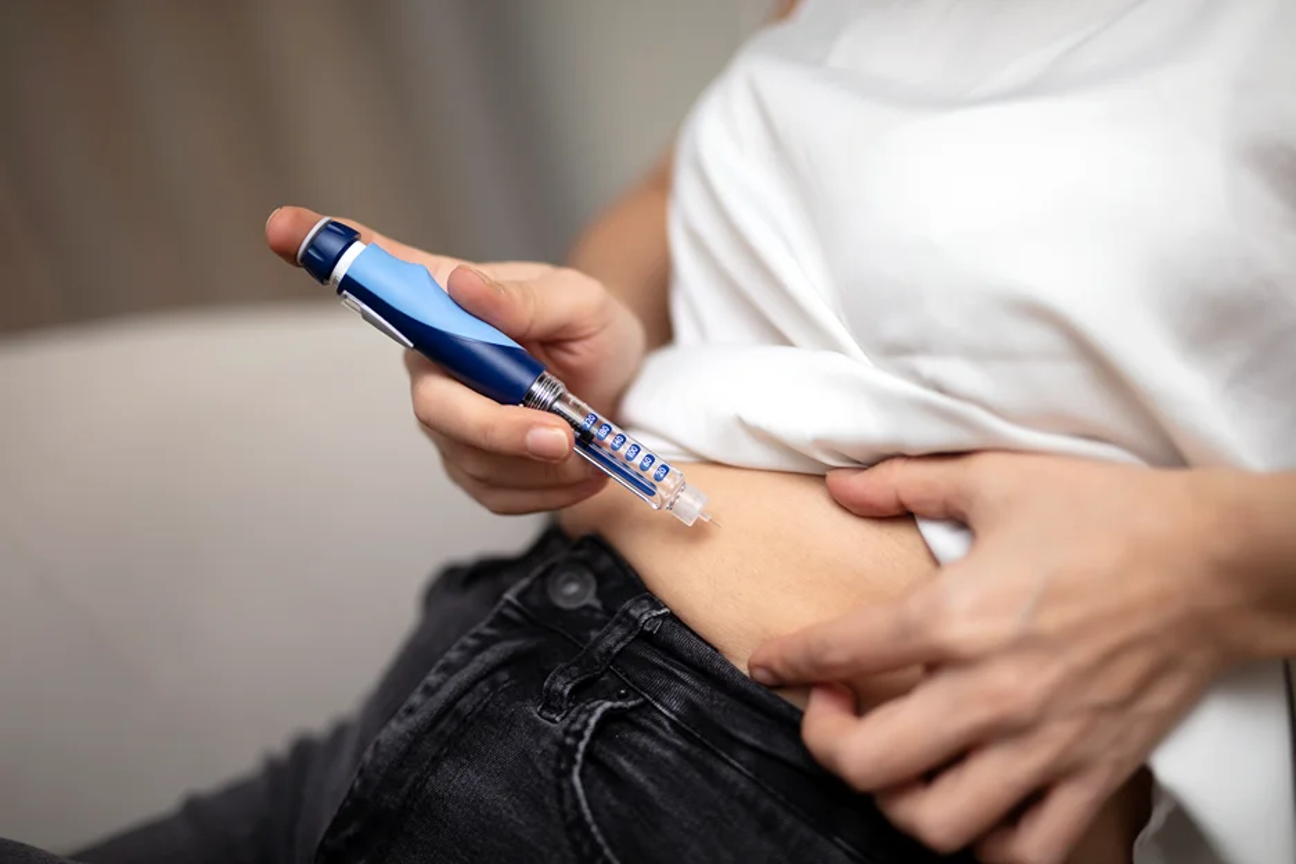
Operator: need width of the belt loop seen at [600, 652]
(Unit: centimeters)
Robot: 1.0 centimeters.
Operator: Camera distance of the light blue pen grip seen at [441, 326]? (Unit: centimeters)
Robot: 38.8 centimeters.
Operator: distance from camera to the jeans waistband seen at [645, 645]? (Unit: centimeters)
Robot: 39.4 centimeters.
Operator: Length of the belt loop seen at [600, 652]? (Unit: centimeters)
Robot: 5.3 centimeters.
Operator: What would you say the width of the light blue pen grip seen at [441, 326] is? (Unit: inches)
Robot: 0.8 inches.
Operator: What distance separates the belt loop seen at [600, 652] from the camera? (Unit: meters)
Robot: 0.391 meters.
